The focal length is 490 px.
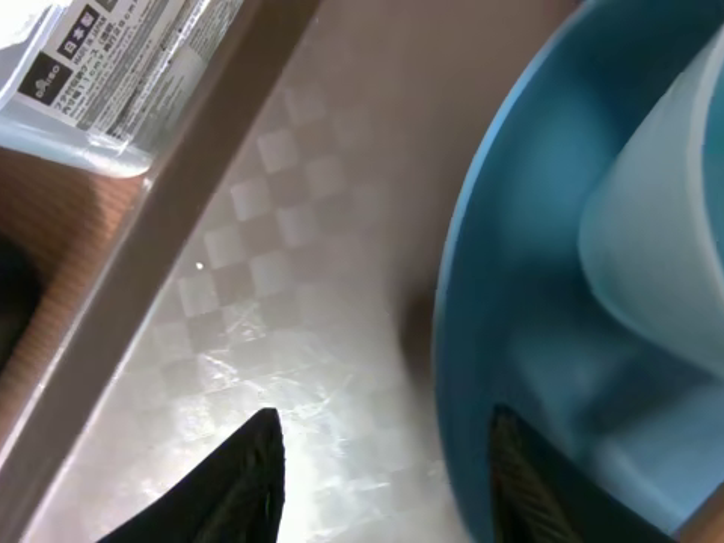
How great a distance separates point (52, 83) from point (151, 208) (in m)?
0.049

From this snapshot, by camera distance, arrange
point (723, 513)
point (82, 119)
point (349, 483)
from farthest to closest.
point (349, 483), point (82, 119), point (723, 513)

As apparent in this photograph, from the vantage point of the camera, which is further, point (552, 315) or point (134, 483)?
point (134, 483)

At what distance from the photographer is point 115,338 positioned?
0.522ft

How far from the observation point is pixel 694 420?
0.139 meters

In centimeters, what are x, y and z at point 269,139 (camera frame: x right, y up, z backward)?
(-3.0, 4.3, -15.9)

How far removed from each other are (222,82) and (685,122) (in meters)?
0.128

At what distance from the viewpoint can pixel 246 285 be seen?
0.518 feet

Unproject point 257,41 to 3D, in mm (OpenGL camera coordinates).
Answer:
(-33, 72, -154)

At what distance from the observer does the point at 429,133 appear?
6.03 inches

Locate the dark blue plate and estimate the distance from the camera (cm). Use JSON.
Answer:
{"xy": [545, 302], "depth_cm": 13.2}

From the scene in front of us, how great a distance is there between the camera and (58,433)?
0.518ft

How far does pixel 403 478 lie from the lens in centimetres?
14.9

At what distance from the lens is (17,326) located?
16.4 centimetres

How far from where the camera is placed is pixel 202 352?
15.9cm

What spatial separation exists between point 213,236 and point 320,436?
72 millimetres

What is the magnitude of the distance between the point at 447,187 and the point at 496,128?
0.050 m

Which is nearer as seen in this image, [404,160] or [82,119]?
[82,119]
